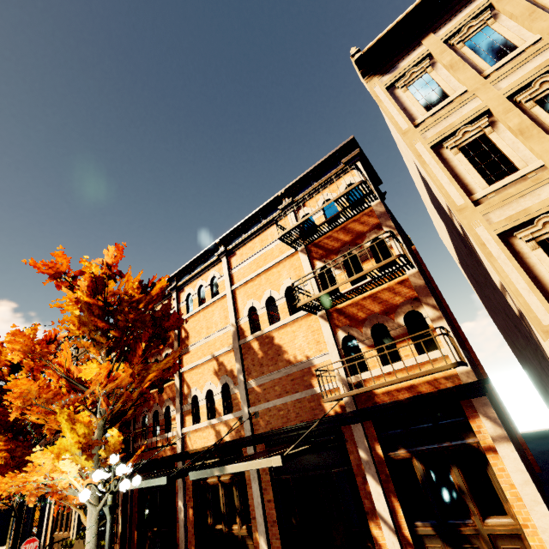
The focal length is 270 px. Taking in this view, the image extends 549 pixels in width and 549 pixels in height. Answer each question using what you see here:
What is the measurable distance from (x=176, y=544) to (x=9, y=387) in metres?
8.64

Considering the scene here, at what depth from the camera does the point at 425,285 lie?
24.0ft

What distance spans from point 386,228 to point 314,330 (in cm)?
398

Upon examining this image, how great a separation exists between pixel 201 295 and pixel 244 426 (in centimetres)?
662

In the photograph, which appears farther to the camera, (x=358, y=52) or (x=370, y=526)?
(x=358, y=52)

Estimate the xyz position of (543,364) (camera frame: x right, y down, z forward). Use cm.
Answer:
(754, 254, 769)

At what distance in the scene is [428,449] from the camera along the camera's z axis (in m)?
6.56

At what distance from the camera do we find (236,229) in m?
12.9

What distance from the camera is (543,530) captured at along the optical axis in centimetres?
499

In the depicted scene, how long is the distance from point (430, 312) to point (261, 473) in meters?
7.35

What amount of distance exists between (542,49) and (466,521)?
10675 mm

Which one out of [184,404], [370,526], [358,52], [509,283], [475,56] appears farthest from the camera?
[184,404]

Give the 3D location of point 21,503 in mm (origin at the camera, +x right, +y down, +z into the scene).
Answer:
(-11001, 9992, 11953)

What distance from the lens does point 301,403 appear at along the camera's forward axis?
877cm

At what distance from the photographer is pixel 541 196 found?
18.4ft

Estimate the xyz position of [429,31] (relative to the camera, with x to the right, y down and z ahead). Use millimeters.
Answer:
(4684, -7357, 8305)

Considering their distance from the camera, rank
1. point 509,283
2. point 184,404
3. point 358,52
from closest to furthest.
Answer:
1. point 509,283
2. point 358,52
3. point 184,404

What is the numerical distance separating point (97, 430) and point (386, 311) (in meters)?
9.53

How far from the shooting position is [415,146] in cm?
758

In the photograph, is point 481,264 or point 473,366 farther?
point 473,366

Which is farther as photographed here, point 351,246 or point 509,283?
point 351,246

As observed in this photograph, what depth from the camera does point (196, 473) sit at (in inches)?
268

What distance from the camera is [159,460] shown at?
11984 millimetres
